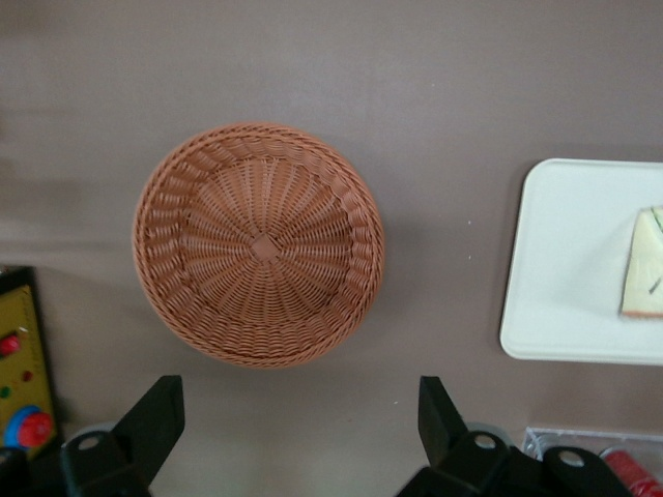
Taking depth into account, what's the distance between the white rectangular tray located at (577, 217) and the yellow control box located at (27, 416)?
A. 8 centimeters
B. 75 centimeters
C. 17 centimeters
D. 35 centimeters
B.
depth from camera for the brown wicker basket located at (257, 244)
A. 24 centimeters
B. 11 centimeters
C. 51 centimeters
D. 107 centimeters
C.
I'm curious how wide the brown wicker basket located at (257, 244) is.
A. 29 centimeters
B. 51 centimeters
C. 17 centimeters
A.
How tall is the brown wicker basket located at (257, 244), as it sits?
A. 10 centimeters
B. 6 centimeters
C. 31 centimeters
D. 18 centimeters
B.
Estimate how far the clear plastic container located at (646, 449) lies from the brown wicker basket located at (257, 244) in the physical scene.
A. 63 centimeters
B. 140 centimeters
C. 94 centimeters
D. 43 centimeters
A.
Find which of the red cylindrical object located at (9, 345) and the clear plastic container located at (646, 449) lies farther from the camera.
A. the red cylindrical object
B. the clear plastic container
B.
